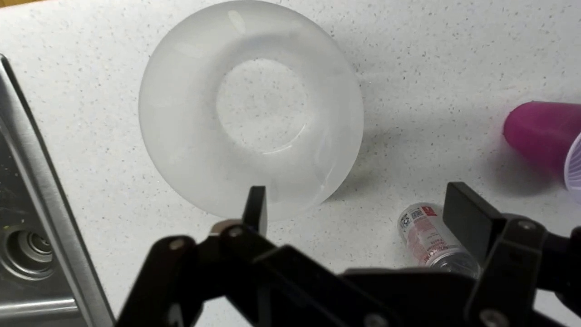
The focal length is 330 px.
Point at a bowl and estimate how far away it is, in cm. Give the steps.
Position in the image: (181, 113)
Edge pixels: (138, 102), (363, 116)
Span in the image = √((363 − 138)² + (116 − 102)²) = 225 px
True span ≈ 19.4 cm
Depth = focal length × true span ÷ span in the image = 330 × 19.4 ÷ 225 = 28.5 cm
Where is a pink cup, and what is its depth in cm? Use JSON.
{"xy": [540, 136], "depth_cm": 32.2}
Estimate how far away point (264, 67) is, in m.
0.36
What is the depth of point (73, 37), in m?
0.35
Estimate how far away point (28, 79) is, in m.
0.37
